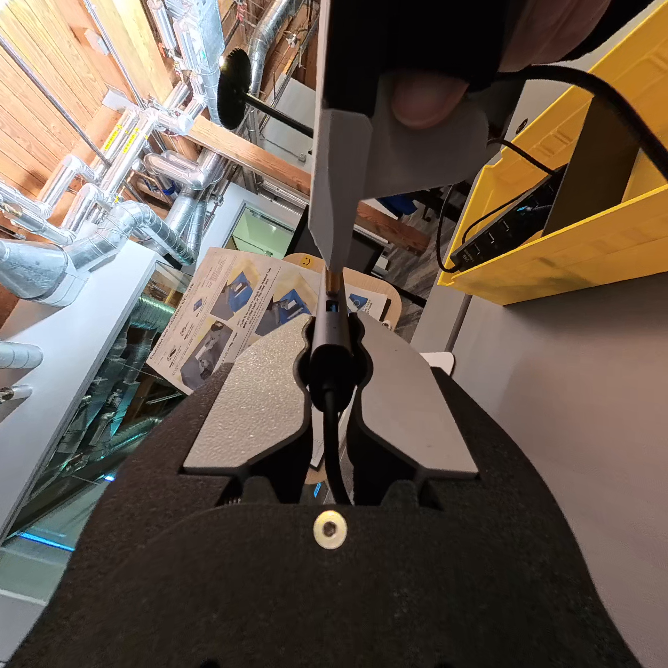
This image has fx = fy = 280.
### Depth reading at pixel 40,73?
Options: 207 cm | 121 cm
207 cm

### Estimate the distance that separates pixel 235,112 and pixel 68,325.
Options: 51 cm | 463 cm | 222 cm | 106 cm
222 cm

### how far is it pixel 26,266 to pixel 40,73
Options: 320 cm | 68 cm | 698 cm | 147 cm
147 cm

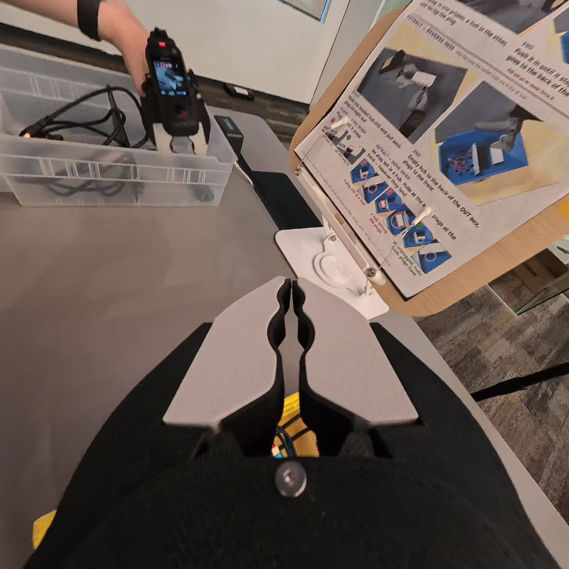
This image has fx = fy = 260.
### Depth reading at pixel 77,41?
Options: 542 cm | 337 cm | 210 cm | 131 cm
210 cm

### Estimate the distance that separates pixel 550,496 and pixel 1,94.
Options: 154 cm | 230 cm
230 cm

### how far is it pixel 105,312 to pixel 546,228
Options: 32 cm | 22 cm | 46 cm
46 cm

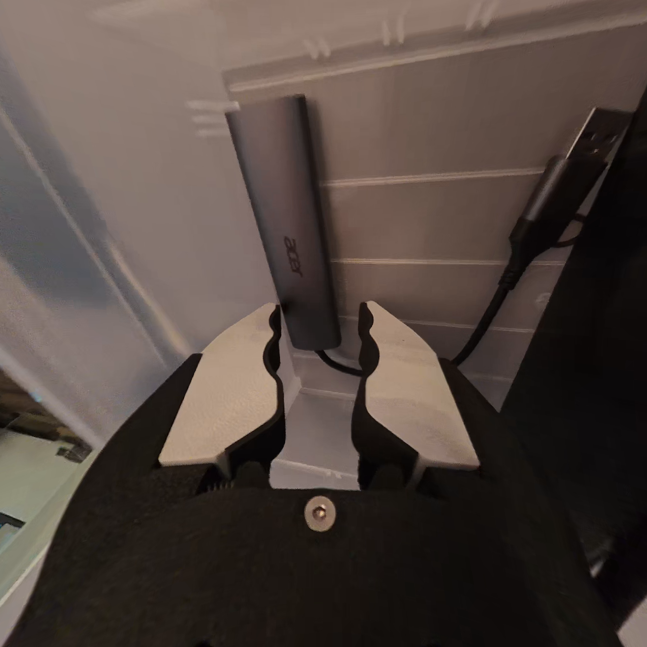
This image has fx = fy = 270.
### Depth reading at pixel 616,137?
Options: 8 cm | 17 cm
8 cm

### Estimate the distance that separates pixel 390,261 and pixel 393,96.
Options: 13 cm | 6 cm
6 cm

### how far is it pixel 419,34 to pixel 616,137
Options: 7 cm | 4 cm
7 cm

